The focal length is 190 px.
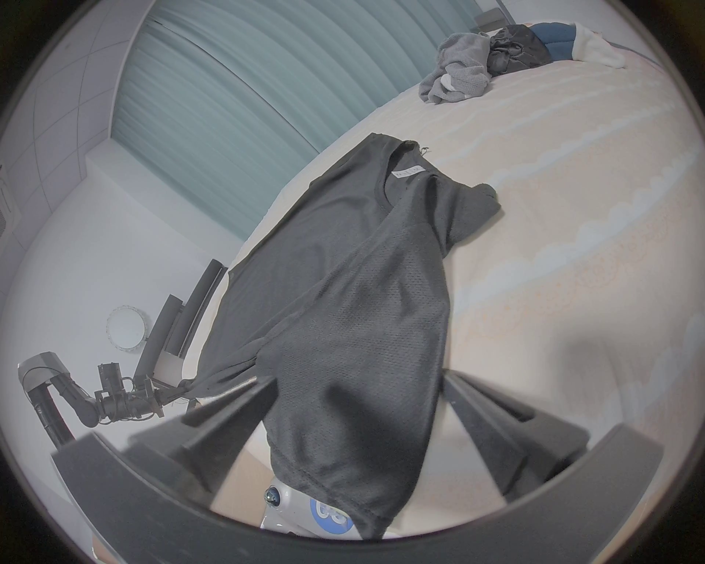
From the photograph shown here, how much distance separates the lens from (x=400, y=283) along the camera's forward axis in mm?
110

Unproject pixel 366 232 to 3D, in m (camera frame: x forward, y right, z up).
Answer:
(0.180, 0.014, 0.047)

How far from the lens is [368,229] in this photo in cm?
18.2

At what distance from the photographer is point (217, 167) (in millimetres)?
1596

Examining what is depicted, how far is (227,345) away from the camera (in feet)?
0.973

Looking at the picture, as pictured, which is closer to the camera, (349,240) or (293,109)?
(349,240)

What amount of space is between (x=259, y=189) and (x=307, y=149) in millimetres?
752

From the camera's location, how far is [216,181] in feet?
5.724

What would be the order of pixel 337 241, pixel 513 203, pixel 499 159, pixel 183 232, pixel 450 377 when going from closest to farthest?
pixel 450 377 → pixel 513 203 → pixel 499 159 → pixel 337 241 → pixel 183 232

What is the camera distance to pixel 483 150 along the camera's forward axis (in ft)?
0.453

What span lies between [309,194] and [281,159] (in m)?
1.587

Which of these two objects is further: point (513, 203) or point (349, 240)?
point (349, 240)

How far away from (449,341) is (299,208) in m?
0.399

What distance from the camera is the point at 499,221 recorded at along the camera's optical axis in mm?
99

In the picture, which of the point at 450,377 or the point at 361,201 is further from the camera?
the point at 361,201

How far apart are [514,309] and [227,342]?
1.318 ft

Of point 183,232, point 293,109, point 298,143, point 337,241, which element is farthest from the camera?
point 183,232

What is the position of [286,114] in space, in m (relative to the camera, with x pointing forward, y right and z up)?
(1.170, -0.525, 1.343)

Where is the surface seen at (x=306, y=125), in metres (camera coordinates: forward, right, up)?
(1.239, -0.369, 1.258)

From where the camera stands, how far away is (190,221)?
1865 millimetres

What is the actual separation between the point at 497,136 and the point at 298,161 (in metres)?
1.789

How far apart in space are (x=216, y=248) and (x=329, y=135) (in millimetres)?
2019

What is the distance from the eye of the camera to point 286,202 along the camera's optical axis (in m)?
0.718
